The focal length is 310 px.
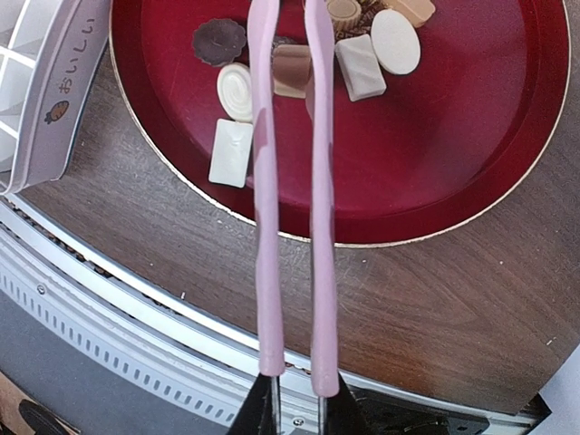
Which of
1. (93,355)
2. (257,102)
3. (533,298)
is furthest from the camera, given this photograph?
(93,355)

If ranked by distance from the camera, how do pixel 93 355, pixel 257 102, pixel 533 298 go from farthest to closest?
pixel 93 355
pixel 533 298
pixel 257 102

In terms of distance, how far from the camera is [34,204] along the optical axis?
0.200m

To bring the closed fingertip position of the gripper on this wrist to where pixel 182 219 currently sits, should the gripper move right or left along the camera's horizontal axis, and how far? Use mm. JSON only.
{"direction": "left", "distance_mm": 77}

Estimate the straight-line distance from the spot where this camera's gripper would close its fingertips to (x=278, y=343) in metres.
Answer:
0.027

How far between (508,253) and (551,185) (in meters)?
0.066

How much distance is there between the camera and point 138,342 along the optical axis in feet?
0.747

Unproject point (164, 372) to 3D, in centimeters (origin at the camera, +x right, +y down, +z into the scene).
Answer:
(-11.8, 14.2, 23.8)

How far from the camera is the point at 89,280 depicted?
217 mm

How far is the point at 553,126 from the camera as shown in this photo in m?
0.145

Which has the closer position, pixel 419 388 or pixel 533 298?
pixel 533 298

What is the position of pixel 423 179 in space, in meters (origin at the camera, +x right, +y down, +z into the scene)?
(0.083, -0.023, 0.185)

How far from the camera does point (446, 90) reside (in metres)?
0.168

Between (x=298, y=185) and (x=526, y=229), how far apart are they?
0.597 feet

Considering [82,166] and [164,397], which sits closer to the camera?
[82,166]

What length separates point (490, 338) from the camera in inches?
8.84

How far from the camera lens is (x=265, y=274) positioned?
7.7 centimetres

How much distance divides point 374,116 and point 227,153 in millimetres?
90

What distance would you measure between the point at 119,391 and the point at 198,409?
0.090m

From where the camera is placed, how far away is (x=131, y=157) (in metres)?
0.188

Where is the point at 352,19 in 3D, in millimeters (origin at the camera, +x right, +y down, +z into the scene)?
(31, -107, 143)

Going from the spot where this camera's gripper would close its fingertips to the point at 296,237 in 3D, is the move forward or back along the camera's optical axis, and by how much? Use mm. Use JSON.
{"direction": "forward", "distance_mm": 79}

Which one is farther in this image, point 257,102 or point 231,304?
point 231,304

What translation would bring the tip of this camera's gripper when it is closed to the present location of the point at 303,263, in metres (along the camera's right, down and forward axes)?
(0.004, -0.022, 0.114)

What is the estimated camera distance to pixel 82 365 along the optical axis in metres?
0.245

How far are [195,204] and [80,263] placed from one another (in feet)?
0.410

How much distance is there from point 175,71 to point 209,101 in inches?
1.25
